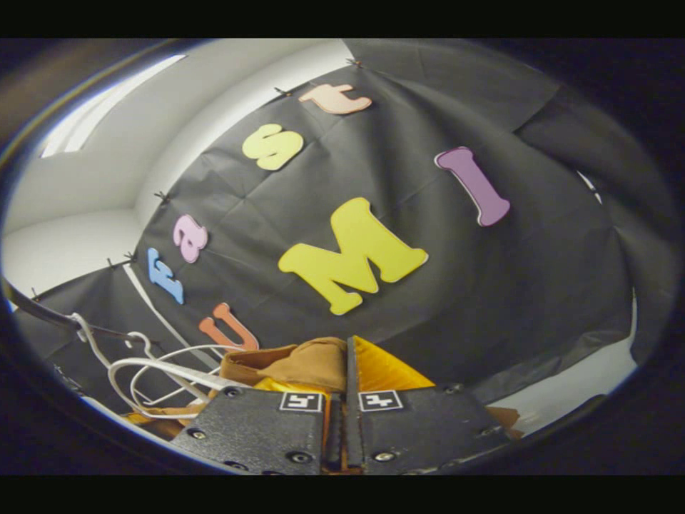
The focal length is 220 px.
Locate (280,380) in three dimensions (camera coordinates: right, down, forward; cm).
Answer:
(-3.2, 7.0, 8.8)

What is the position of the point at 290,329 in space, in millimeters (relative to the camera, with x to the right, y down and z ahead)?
(-192, 297, 734)

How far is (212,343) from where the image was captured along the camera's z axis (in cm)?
73.9

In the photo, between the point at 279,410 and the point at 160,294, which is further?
the point at 160,294

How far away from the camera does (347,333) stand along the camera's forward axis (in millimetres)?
718

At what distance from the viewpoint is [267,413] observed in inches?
2.08

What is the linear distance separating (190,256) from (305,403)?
890 millimetres

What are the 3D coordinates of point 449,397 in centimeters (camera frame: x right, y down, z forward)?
(4.3, 6.2, 5.8)

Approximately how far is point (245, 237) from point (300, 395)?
697 millimetres

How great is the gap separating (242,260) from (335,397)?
0.728 metres

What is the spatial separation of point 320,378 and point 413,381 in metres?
0.047

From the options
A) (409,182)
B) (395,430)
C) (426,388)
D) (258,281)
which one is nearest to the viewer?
(395,430)

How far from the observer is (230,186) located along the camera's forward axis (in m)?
0.635

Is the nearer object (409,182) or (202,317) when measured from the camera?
(409,182)

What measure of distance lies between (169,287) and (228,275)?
356mm

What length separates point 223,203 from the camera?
0.654 metres

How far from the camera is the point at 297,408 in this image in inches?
2.31

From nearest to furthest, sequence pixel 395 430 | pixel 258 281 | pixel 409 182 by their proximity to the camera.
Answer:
pixel 395 430 → pixel 409 182 → pixel 258 281

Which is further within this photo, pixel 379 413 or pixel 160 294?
pixel 160 294

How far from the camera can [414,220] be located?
0.555m

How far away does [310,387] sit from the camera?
0.279 feet

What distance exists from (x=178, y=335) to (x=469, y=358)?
127.7cm

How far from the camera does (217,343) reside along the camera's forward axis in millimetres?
741
